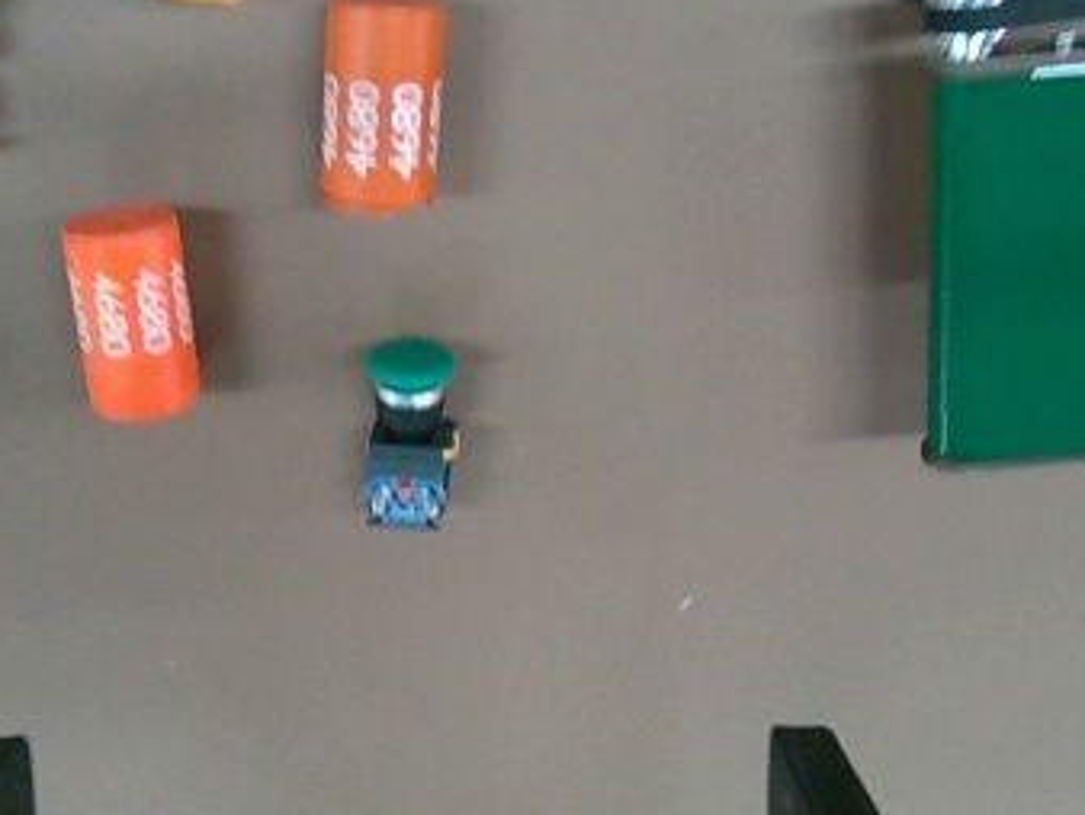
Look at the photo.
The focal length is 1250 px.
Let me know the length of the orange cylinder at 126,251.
88 mm.
